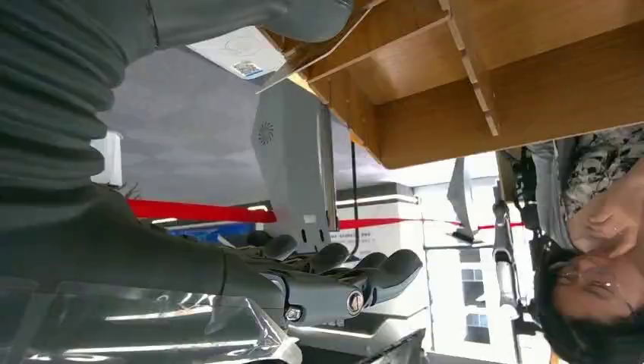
Let me know the depth of the spot at x=476, y=67. No need to be exact. Answer: 8 inches
From the camera's point of view, how much farther is the spot at x=356, y=95 than the spot at x=480, y=45? No need to be exact. Answer: 2 inches
What's the spatial distance between the spot at x=466, y=126 and the spot at x=480, y=45? No need to be exact. Answer: 2 inches
Could you check if the spot at x=380, y=115 is closer to the camera than 5 inches? Answer: no
